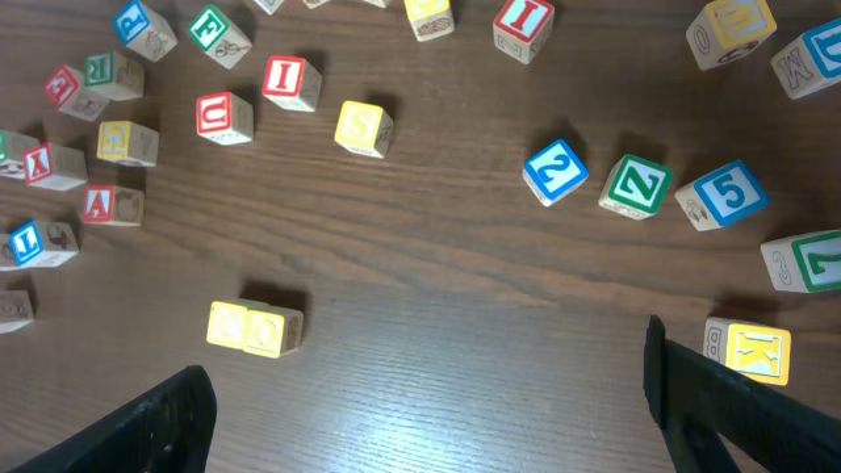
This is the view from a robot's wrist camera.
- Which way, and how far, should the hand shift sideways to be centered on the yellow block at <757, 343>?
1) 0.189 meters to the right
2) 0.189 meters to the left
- 1
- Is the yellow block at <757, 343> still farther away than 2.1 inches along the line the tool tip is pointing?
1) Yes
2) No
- 1
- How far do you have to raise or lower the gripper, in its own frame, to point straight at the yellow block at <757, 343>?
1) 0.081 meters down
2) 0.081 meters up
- 1
